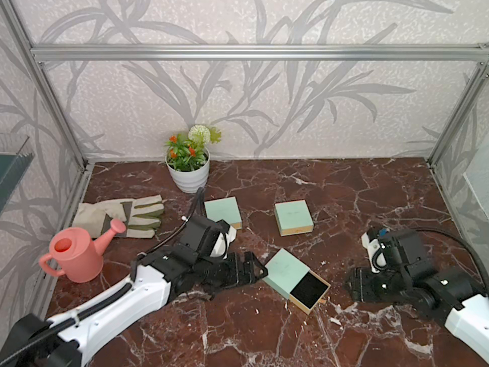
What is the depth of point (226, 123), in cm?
116.9
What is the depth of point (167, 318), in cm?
89.7
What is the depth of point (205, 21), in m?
0.923
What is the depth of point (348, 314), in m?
0.903
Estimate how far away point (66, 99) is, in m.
1.087
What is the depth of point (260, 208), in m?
1.105
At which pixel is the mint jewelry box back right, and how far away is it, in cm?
(294, 218), 105.5 cm
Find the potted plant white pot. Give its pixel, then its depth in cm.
(195, 180), 110.0 cm
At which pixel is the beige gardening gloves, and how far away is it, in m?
(141, 216), 1.084 m
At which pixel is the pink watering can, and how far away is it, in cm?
(73, 254), 87.9 cm
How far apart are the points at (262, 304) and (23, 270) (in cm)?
61.2
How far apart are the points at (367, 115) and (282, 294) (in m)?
0.613
